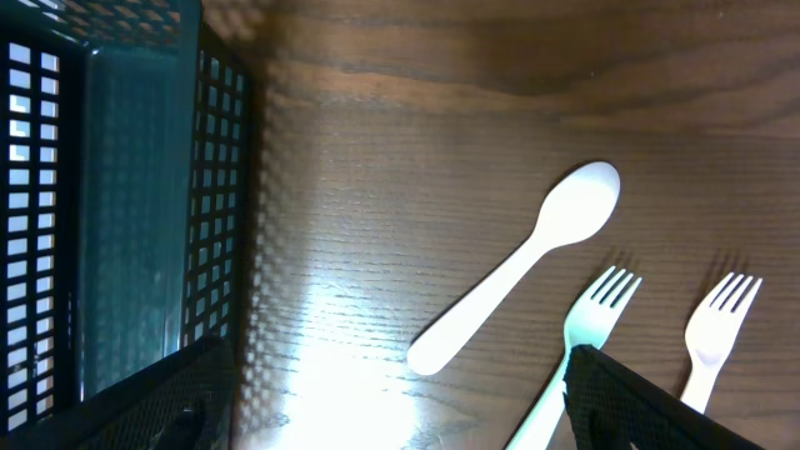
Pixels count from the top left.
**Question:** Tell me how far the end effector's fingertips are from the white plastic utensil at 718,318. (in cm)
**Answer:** Approximately 22.3 cm

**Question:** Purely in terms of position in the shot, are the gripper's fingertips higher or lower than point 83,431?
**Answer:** Higher

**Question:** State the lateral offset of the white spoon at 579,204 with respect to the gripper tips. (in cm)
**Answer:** Right 10.0 cm

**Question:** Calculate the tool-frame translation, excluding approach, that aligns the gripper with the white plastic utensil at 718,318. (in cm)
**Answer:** Right 17.9 cm, down 7.0 cm

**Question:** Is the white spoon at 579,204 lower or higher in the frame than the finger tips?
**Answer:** Higher

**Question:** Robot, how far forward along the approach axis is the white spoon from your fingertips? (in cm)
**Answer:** Approximately 13.6 cm

